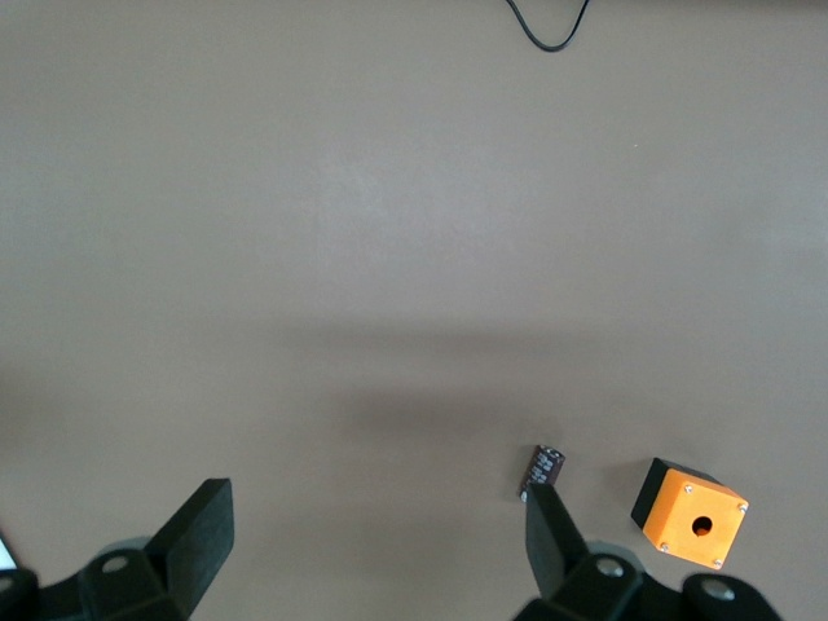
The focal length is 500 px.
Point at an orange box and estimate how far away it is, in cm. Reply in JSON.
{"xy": [690, 511], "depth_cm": 50.0}
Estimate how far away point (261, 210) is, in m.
0.524
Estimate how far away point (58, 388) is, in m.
0.544
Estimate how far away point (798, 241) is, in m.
0.530
